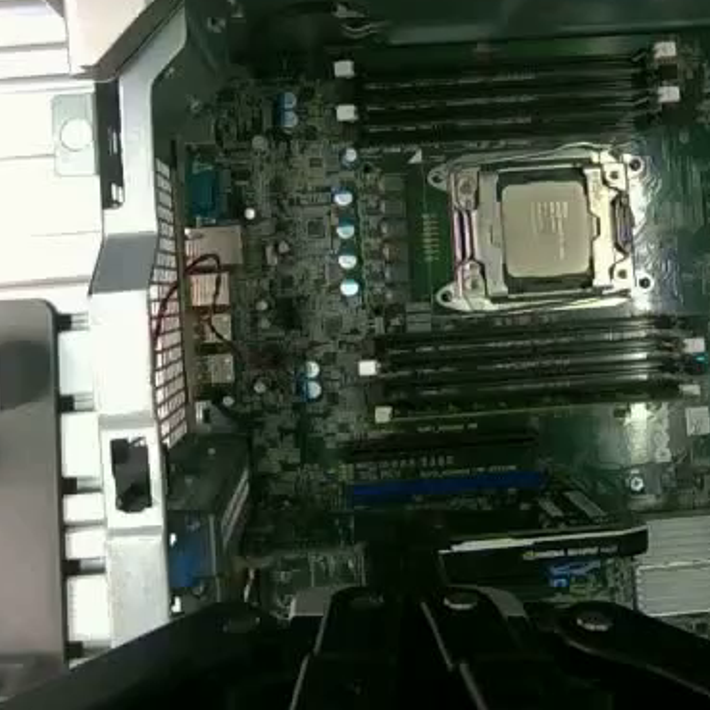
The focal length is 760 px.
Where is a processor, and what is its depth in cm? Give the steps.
Location: (545, 222)
Endpoints: (546, 181), (546, 278)
Span in pixels = 278 - 181 = 97 px
True span ~ 4.5 cm
Depth = focal length * true span / span in pixels = 760 * 4.5 / 97 = 35.3 cm
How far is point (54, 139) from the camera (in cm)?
37.4
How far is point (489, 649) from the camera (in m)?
0.101
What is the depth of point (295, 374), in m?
0.354
